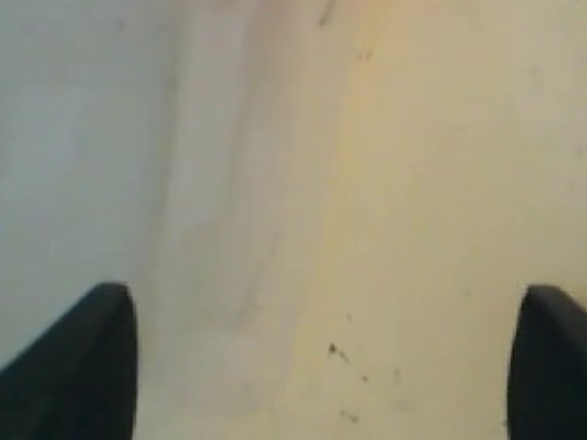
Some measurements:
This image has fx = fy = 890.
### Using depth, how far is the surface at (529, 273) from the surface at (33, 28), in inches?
3.4 in

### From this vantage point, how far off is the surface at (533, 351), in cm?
11.0 cm

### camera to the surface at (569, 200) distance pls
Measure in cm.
12.3 cm

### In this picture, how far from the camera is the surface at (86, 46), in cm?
14.9 cm

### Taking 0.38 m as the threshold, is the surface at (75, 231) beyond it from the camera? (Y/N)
N

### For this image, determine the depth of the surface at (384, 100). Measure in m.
0.157 m

